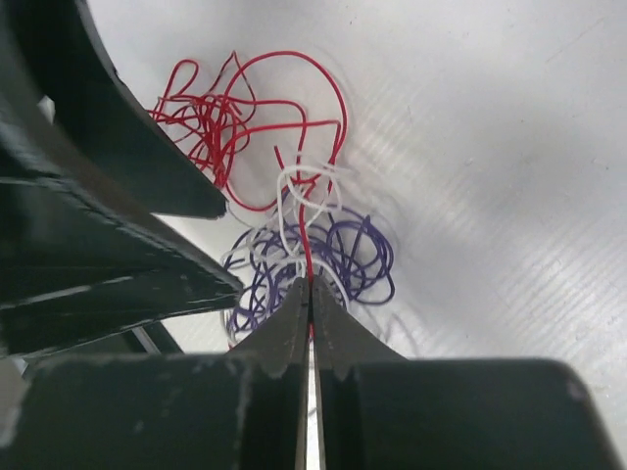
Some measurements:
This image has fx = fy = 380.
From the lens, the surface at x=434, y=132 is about 186 mm away.
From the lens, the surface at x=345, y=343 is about 84 mm away.
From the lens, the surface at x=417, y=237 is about 192 mm away.
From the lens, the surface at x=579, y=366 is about 166 mm away.
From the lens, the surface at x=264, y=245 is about 229 mm away.
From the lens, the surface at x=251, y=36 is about 227 mm away.
